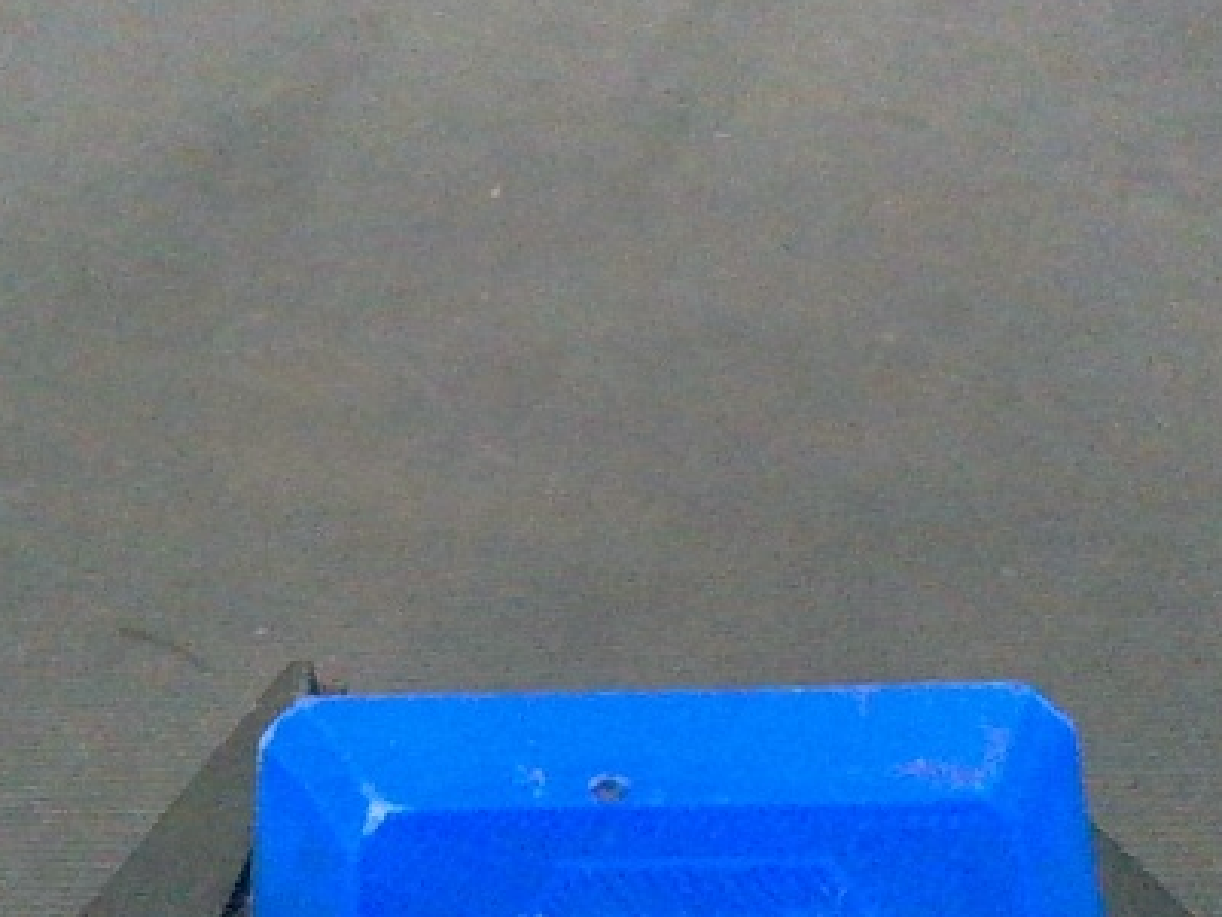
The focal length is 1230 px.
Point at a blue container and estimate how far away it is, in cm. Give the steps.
Location: (766, 894)
Endpoints: (257, 895), (1095, 895)
Apparent size = 1095 − 257 = 838 px
Physical size ≈ 4.6 cm
Depth = focal length × physical size / apparent size = 1230 × 4.6 / 838 = 6.8 cm
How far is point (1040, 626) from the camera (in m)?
0.330
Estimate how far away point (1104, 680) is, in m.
0.315
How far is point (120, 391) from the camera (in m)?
0.458
